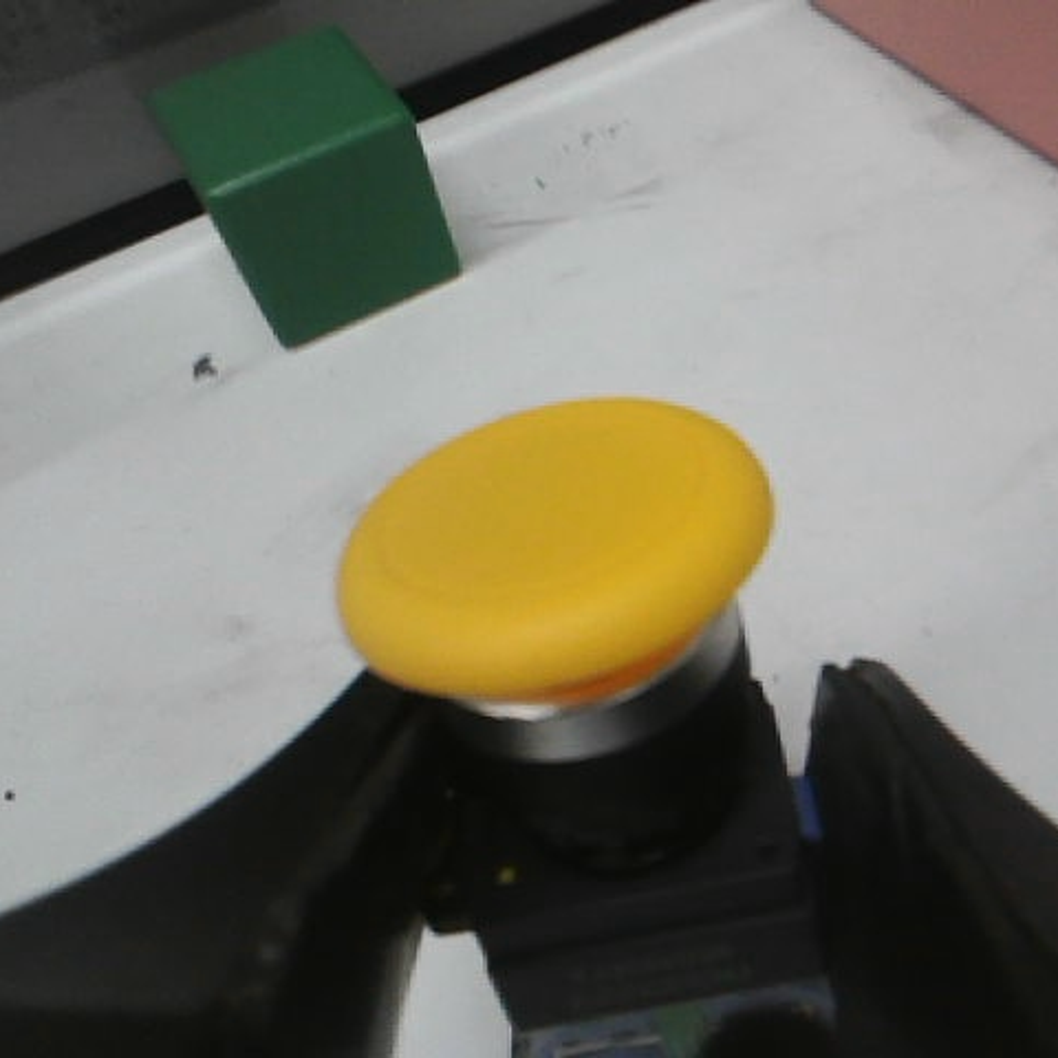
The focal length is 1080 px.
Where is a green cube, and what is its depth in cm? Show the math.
Pixel: (300, 148)
Opposite edges: (217, 222), (417, 134)
Span in pixels = √((417 − 217)² + (222 − 134)²) = 219 px
Real span ≈ 4.7 cm
Depth = focal length × real span / span in pixels = 1080 × 4.7 / 219 = 23.2 cm
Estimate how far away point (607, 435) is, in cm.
11.2
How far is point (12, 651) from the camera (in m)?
0.221
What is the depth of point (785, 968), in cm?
11.1
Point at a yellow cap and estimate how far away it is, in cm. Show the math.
Pixel: (554, 552)
Opposite edges: (347, 551), (761, 551)
Span in pixels = 761 − 347 = 414 px
Real span ≈ 3.9 cm
Depth = focal length × real span / span in pixels = 1080 × 3.9 / 414 = 10.2 cm
